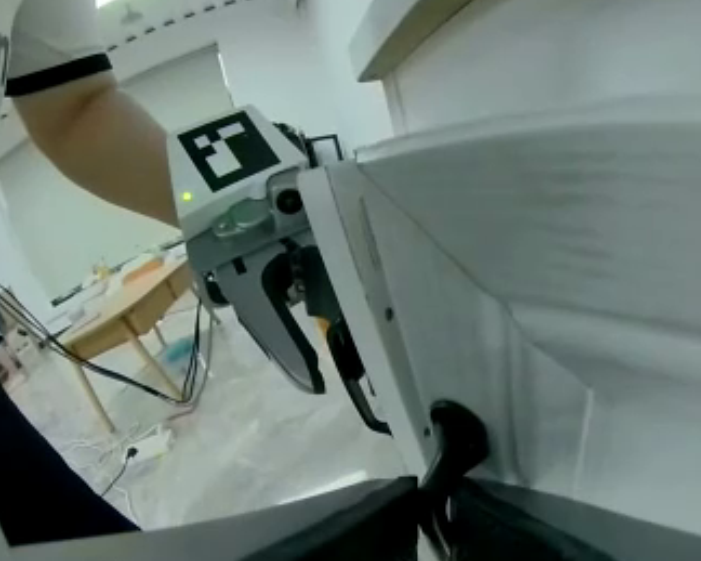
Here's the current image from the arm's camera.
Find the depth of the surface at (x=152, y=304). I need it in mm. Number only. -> 1326
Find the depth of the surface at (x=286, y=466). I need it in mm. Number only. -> 864
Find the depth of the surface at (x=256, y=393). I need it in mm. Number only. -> 1264
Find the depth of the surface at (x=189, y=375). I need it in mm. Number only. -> 1567
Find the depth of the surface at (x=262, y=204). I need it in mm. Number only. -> 222
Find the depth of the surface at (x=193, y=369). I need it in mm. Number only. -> 1616
